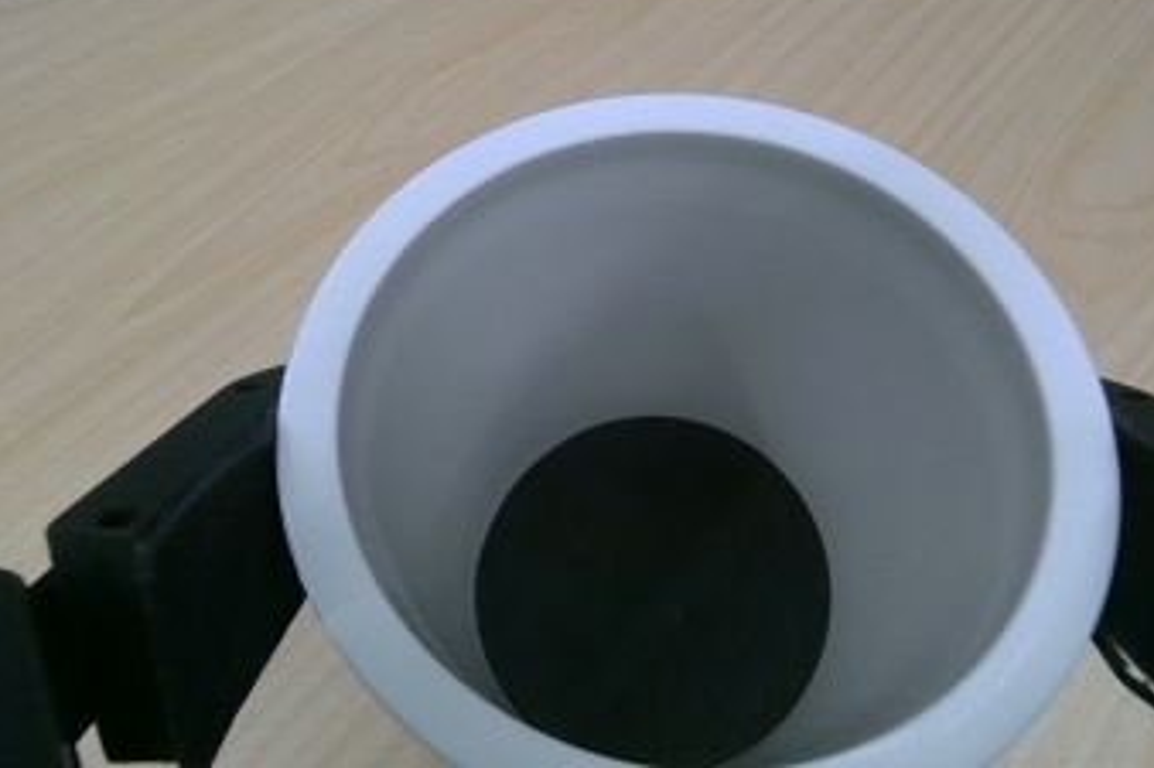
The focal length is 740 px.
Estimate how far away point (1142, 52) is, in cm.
25.3
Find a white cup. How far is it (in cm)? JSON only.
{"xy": [684, 257], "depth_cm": 10.4}
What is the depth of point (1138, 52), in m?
0.253
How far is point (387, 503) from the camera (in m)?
0.088
